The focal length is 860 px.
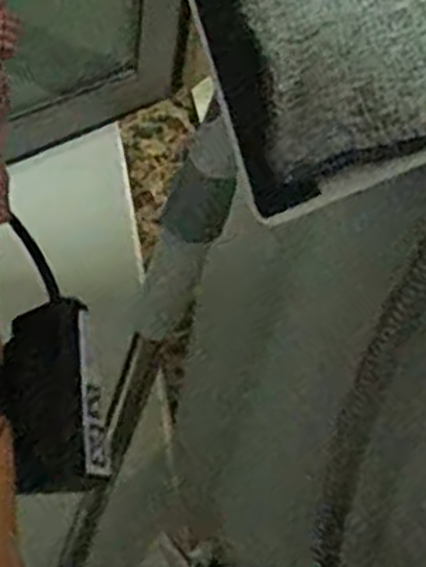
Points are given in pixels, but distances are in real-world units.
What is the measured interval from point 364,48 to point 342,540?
0.29 metres

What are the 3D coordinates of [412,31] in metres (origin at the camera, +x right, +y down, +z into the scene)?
(0.062, -0.078, 0.262)

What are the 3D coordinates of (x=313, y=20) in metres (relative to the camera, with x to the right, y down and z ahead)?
(0.034, -0.089, 0.284)

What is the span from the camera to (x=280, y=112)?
272 millimetres

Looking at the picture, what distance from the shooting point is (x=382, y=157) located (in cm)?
24.9

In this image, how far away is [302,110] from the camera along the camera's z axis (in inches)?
10.49

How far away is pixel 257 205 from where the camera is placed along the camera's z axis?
26.7 centimetres

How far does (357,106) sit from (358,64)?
1.6 cm

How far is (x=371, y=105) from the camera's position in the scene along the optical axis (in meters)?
0.25

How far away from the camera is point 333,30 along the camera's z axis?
276 millimetres

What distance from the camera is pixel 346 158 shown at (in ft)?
0.84

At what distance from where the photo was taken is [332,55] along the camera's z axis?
0.27 metres

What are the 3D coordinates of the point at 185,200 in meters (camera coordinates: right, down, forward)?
(-0.015, -0.045, 0.461)

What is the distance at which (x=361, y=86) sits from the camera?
257mm
